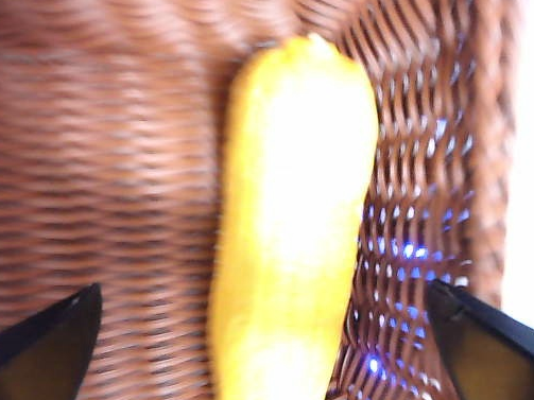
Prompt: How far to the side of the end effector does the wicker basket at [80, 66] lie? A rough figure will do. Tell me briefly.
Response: For the wicker basket: 74 mm left.

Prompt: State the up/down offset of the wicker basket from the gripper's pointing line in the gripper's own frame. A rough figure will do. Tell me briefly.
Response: Roughly 54 mm up.

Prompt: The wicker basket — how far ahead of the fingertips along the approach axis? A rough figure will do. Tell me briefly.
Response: 84 mm along the approach axis.

